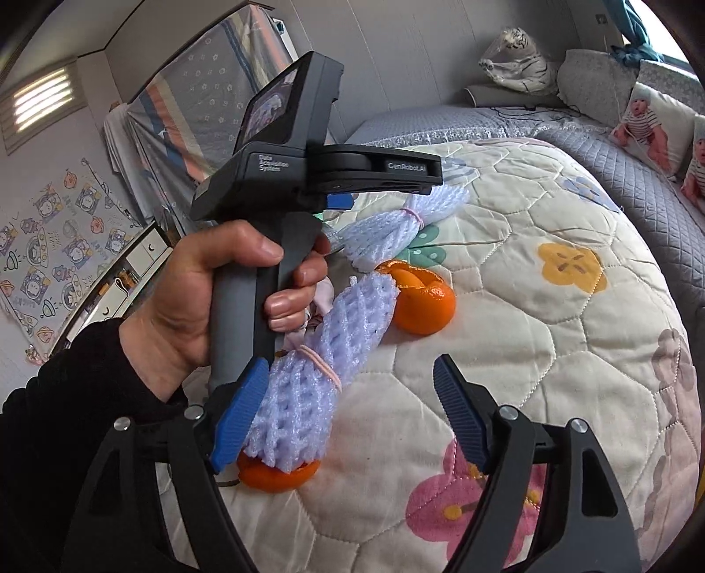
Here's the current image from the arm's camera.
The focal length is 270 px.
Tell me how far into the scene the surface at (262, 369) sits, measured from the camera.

Approximately 10.7cm.

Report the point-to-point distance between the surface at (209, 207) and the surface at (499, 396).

Approximately 18.9cm.

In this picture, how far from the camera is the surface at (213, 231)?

Approximately 12.5cm.

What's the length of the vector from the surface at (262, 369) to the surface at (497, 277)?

Approximately 18.0cm.

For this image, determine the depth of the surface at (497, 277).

Approximately 19.2cm.

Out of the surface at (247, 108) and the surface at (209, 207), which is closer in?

The surface at (209, 207).

